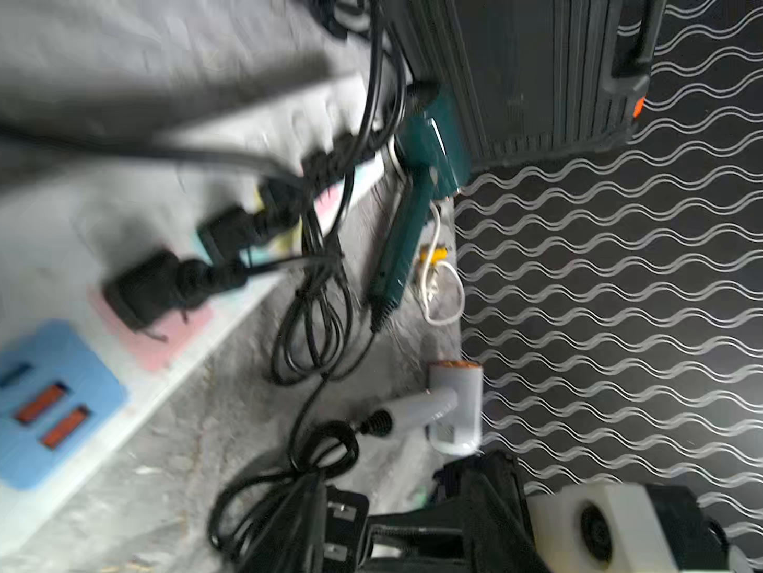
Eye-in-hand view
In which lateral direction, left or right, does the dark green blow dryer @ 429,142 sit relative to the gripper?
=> right
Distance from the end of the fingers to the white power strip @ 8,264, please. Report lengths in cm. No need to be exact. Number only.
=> 12
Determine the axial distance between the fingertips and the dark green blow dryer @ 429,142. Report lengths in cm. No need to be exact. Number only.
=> 34
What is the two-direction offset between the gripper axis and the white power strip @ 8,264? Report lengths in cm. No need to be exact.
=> left: 10 and up: 5
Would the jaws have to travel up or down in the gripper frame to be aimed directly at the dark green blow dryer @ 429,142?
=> up
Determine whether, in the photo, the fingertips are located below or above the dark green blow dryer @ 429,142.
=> below
